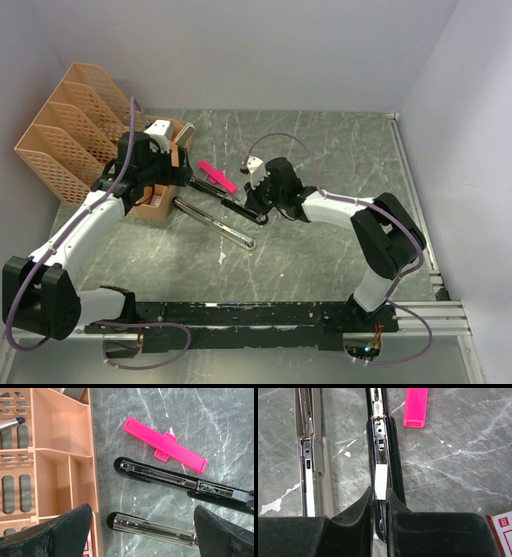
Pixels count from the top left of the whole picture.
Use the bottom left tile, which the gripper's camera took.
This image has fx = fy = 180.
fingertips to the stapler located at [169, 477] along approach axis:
12.2 centimeters
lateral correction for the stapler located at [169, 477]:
right
